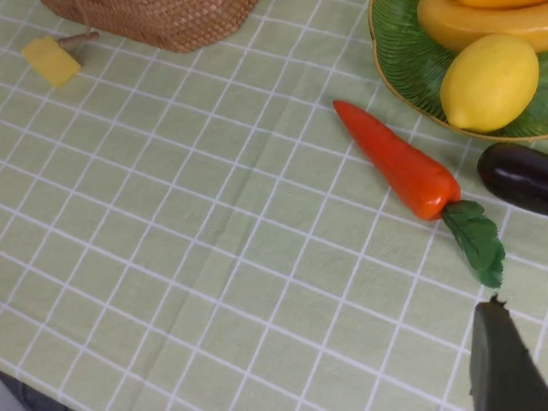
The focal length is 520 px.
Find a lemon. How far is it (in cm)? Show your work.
Pixel: (492, 75)
Edges: (477, 132), (502, 34)
Size in pixels = √((502 - 477)² + (132 - 34)²) = 101 px
Real size ≈ 7.2 cm
Distance from the camera = focal length · real size / size in pixels = 520 · 7.2 / 101 = 37.1 cm
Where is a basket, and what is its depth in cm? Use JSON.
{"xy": [177, 26], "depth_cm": 49.4}
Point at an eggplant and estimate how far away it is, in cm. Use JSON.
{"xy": [543, 184], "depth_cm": 37.2}
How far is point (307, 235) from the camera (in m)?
0.435
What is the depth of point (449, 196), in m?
0.388
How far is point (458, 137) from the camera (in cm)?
44.0
